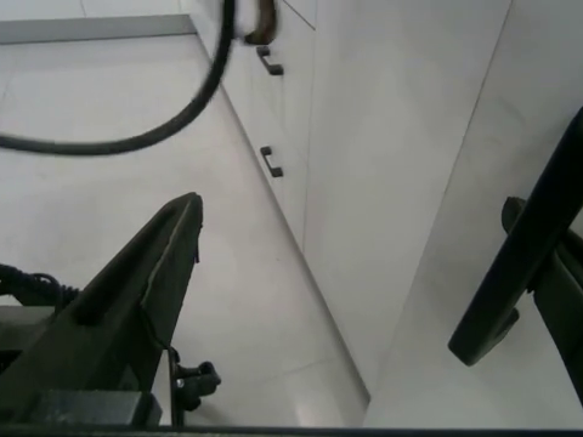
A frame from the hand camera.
In camera coordinates, the point at (315, 307) has a depth of 85.4 cm.
The camera depth at the point at (290, 44) is 63.7 cm.
The additional distance from the camera to the point at (194, 35), beyond the point at (44, 162), is 67.9 cm.
The point at (256, 227) and the point at (287, 89) differ in depth, and the closer of them is the point at (287, 89).
From where the picture was taken, the point at (243, 194) is about 111.3 cm away.
Straight-line distance, the point at (243, 194) to the point at (256, 227): 13.3 cm.
The vector from the point at (287, 89) to the point at (290, 44) has a length of 7.9 cm.
